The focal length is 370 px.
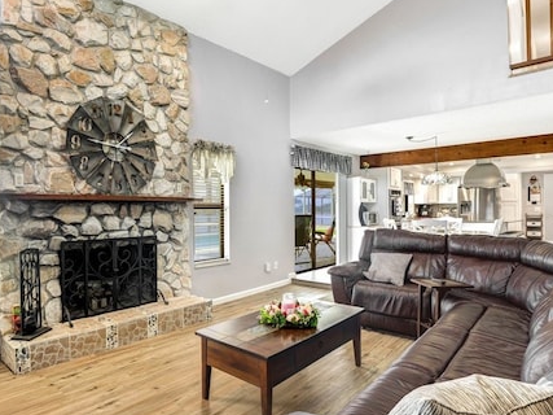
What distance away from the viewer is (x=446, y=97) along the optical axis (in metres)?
5.01

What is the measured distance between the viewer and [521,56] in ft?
20.7

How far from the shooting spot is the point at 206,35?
4.82m

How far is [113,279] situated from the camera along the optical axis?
368 cm

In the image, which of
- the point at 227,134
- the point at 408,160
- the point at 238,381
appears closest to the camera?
the point at 238,381

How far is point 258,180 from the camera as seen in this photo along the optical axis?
5.66m

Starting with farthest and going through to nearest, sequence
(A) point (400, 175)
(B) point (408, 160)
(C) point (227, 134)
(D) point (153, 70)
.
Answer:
(A) point (400, 175) > (B) point (408, 160) > (C) point (227, 134) > (D) point (153, 70)

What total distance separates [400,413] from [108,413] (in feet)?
6.71

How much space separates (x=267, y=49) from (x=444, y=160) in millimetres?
4150

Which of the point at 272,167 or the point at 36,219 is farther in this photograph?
the point at 272,167

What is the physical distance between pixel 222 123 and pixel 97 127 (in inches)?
72.0

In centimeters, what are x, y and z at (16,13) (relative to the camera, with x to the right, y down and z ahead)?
(-233, -173, 309)

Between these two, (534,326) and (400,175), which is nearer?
(534,326)

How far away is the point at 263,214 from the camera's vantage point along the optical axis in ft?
18.8

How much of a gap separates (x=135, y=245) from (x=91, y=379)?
1.53 meters

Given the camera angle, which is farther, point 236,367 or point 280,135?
point 280,135

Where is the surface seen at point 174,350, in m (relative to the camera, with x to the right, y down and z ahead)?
(-0.95, 1.32, 3.32)

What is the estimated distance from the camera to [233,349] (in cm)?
224

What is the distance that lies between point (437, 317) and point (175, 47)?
410 cm

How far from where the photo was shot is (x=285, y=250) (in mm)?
6201

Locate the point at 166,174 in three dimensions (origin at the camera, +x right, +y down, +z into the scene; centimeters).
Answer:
(-134, -40, 436)

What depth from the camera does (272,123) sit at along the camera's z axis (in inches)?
234

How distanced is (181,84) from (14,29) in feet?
6.04
